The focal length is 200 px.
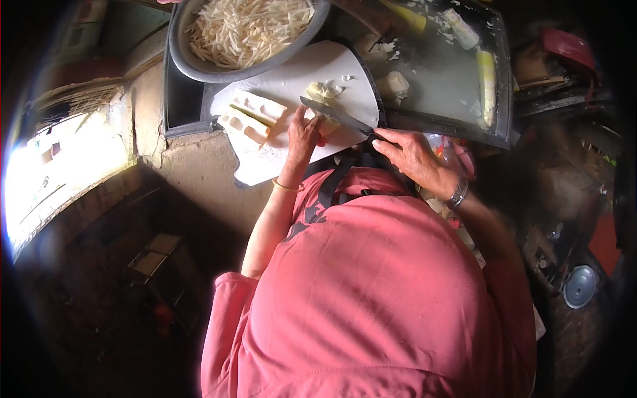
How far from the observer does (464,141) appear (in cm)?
89.1

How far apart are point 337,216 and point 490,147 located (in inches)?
45.29

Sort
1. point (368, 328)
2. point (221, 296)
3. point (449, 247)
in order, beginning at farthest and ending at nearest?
point (221, 296), point (449, 247), point (368, 328)

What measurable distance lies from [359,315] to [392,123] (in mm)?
434

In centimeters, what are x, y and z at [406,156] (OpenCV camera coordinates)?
(13.7, -7.4, 30.3)

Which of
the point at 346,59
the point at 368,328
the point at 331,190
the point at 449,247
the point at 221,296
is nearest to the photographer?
the point at 368,328

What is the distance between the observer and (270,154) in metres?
0.469

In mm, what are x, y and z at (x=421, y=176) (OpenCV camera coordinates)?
(158, -41, 292)

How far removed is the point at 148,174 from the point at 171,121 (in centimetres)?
152.4

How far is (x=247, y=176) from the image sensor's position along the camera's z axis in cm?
49.0

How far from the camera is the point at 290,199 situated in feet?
1.176

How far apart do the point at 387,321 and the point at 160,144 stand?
190.4cm

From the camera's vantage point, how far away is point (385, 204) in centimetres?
24.3

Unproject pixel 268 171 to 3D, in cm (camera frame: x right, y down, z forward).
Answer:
(-13.0, -7.6, 48.7)

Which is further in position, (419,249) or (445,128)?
(445,128)

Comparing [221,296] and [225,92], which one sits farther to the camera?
[225,92]

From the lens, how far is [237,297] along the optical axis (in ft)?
0.757

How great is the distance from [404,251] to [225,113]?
479mm

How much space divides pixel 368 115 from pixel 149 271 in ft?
5.895

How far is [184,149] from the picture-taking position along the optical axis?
1275 mm

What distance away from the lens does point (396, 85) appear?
44.0 cm

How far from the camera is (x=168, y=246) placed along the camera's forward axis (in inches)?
53.89
